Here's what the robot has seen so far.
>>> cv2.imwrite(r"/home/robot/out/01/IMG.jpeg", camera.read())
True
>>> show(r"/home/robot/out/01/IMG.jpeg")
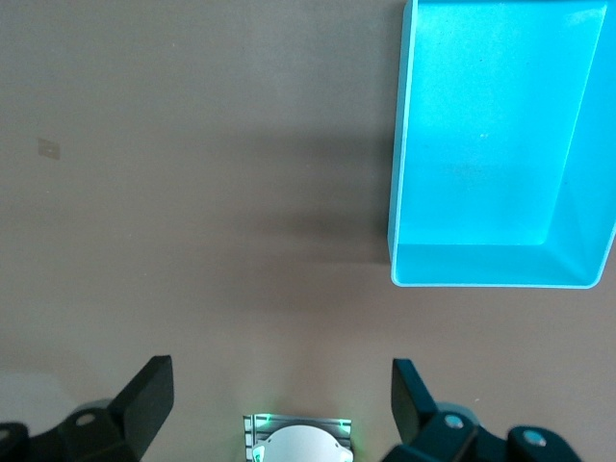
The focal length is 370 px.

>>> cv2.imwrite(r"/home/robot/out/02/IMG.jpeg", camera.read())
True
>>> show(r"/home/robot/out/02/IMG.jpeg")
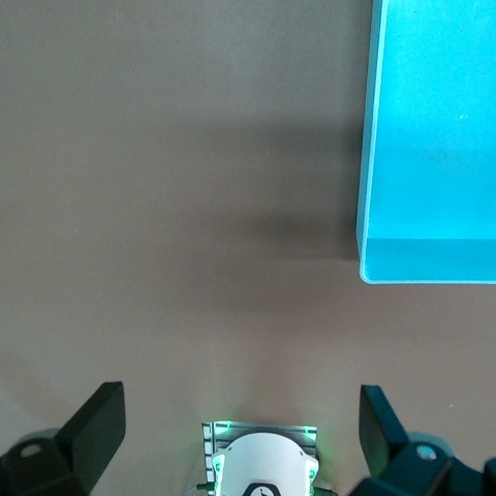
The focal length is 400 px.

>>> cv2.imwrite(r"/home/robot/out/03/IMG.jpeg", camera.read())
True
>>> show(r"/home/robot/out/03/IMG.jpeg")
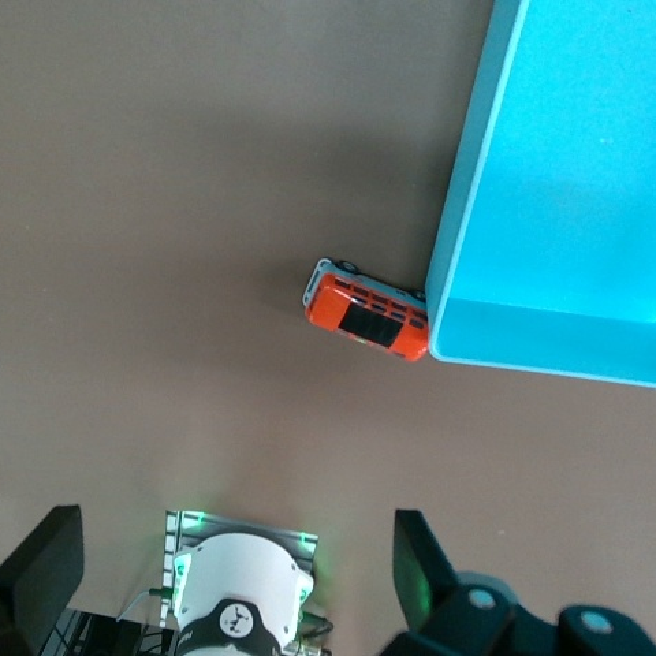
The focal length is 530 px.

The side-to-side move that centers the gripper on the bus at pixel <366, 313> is 3.5 in to the right.
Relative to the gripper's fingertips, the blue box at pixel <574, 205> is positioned 10.3 in to the right, 5.2 in up and 11.4 in forward.
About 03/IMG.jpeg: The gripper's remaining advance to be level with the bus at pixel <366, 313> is 11.3 in.
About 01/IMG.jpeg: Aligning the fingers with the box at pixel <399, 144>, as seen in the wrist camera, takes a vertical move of 4.9 in up.
